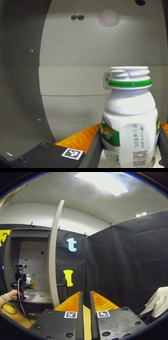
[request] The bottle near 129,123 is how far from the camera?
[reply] The bottle near 129,123 sits about 8.6 centimeters away.
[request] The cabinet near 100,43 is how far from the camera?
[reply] The cabinet near 100,43 sits about 27.4 centimeters away.
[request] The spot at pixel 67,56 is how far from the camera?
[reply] The spot at pixel 67,56 sits about 28.4 centimeters away.
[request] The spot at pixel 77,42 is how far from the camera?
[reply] The spot at pixel 77,42 sits about 27.7 centimeters away.
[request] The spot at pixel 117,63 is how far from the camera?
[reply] The spot at pixel 117,63 sits about 28.1 centimeters away.
